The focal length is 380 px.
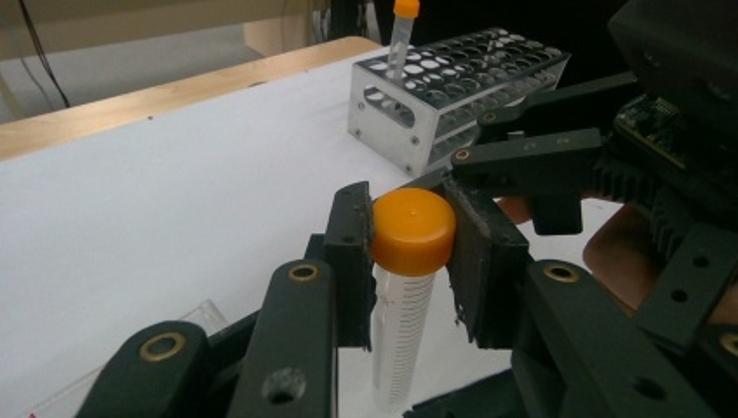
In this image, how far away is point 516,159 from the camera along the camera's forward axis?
5.01 inches

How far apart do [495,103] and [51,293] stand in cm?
38.2

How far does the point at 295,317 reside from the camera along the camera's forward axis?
6.0 centimetres

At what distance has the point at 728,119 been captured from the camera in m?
0.096

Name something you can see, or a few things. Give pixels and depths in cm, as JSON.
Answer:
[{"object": "tube", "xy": [402, 335], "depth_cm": 12.0}]

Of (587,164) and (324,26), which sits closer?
(587,164)

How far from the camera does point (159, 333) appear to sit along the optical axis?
0.201 feet

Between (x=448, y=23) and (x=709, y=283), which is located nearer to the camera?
(x=709, y=283)

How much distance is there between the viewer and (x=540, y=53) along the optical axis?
41.9 cm

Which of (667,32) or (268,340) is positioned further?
(667,32)

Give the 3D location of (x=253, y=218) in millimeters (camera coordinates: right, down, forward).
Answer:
(-89, 7, 292)

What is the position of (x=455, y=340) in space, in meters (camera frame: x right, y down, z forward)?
(0.054, 0.082, 0.235)

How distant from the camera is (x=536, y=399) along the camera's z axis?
6.5 cm

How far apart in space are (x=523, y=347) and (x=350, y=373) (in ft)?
0.524

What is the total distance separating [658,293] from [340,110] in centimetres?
37.9

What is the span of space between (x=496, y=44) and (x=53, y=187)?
448mm

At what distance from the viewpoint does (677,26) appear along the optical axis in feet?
0.310

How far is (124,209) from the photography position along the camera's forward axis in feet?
0.936
